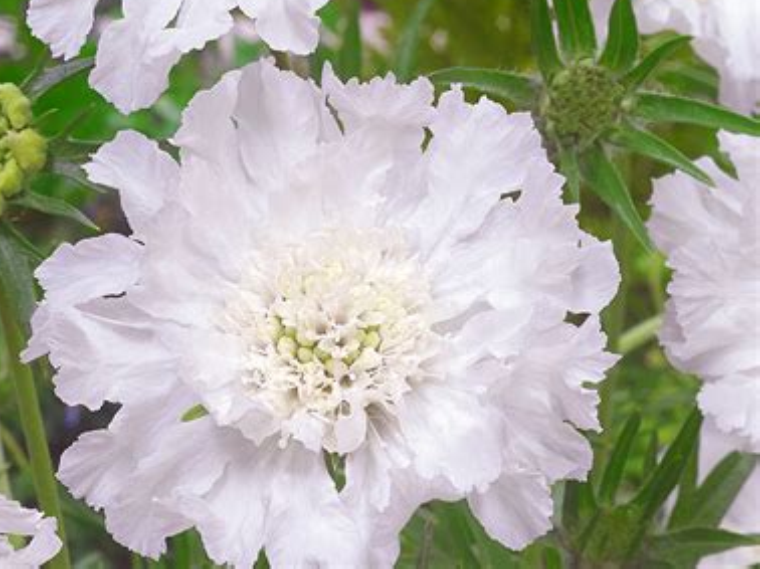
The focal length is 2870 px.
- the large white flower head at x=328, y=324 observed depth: 13.8 in.
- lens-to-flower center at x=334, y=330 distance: 13.8 in.
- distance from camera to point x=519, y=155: 13.5 in.
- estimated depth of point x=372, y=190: 13.9 in.
